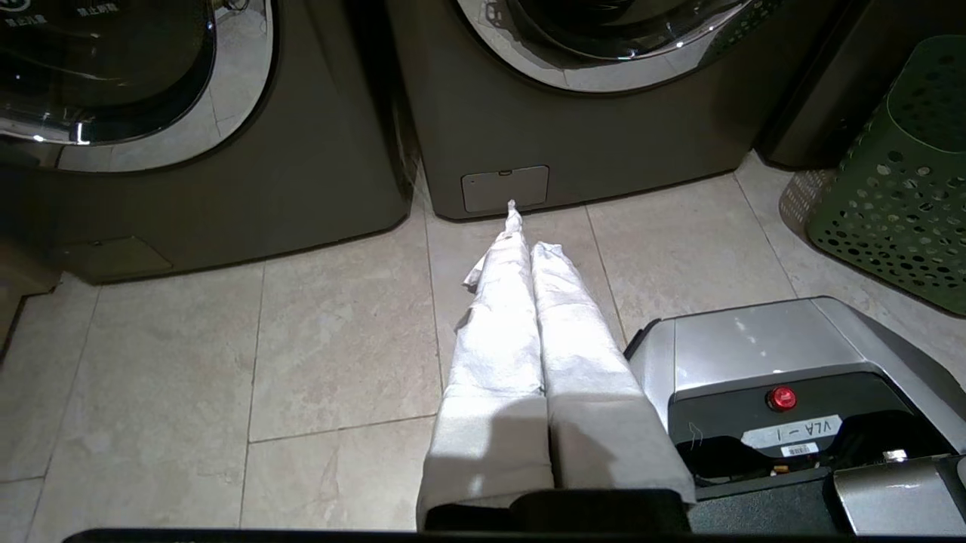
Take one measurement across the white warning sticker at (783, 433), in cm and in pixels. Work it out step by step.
Actual size ~ 11.5 cm
Edge pixels: (742, 441), (841, 424)
Size in pixels = sqrt((841 - 742)**2 + (441 - 424)**2) = 100 px
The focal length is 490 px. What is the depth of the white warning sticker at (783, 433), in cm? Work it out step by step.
Distance = focal length * actual size / size in pixels = 490 * 11.5 / 100 = 56.4 cm
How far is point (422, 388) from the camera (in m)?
0.879
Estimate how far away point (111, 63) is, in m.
0.608
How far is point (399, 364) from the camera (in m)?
0.902
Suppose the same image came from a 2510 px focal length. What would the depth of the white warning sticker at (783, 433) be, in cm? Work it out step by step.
Distance = focal length * actual size / size in pixels = 2510 * 11.5 / 100 = 288.6 cm
